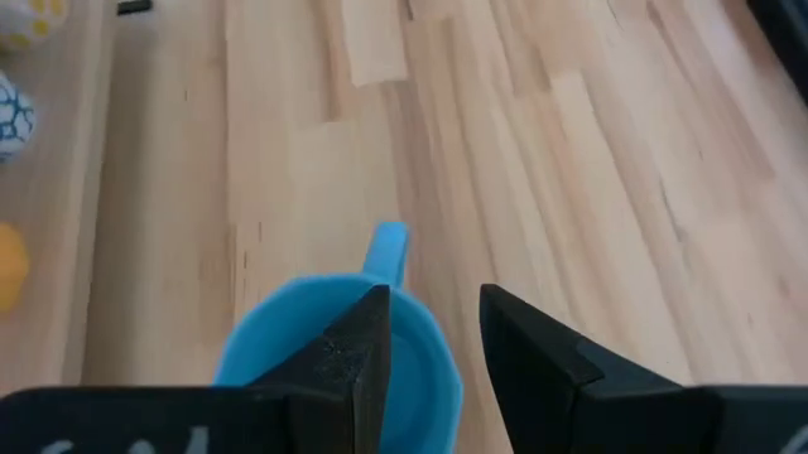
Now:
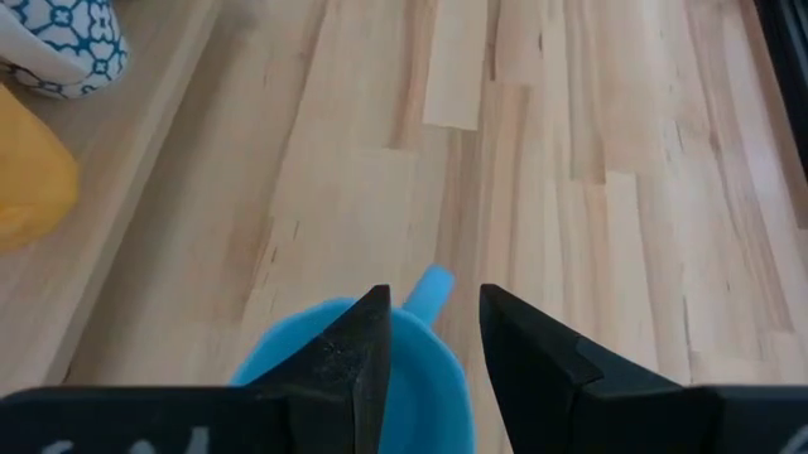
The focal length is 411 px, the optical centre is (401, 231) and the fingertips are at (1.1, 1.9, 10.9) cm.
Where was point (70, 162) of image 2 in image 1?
[12, 236]
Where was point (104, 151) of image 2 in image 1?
[42, 213]
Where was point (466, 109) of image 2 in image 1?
[392, 58]
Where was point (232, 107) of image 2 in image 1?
[162, 132]
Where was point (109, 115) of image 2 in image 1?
[35, 175]
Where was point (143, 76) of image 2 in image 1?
[57, 125]
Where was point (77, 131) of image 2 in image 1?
[9, 202]
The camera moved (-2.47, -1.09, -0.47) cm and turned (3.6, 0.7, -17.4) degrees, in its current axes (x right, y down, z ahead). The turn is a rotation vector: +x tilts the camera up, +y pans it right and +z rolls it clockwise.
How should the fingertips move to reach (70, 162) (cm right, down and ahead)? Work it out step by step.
Same point in image 1: (12, 236)
Lens distortion: small
Without the rotation = (12, 236) rotated by (-3.6, -0.7, 17.4) degrees = (17, 144)
Disparity in x = 17 - 70 = -53 px
Pixels from centre = 17 - 401 = -384 px
Depth = (focal length × move right - pixels from centre × move ahead) / disparity = (411 × (-2.47) - (-384) × (-0.47)) / (-53) = (-1015.17 - 180.48) / (-53) = -1195.65 / (-53) = 22.6 cm
Right of the camera ≈ -18.5 cm
Down from the camera ≈ -3.9 cm
From the fingertips = (right, down, depth) - fingertips = (-18.5, -3.9, 22.6) - (1.1, 1.9, 10.9) = (-19.6, -5.8, 11.7) cm
Between the fingers? no
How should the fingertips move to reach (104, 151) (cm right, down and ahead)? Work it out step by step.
Same point in image 1: (42, 213)
Lens distortion: small
Without the rotation = (42, 213) rotated by (-3.6, -0.7, 17.4) degrees = (54, 131)
Disparity in x = 54 - 104 = -50 px
Pixels from centre = 54 - 401 = -347 px
Depth = (focal length × move right - pixels from centre × move ahead) / disparity = (411 × (-2.47) - (-347) × (-0.47)) / (-50) = (-1015.17 - 163.09) / (-50) = -1178.26 / (-50) = 23.6 cm
Right of the camera ≈ -17.3 cm
Down from the camera ≈ -4.6 cm
From the fingertips = (right, down, depth) - fingertips = (-17.3, -4.6, 23.6) - (1.1, 1.9, 10.9) = (-18.4, -6.5, 12.7) cm
Between the fingers? no
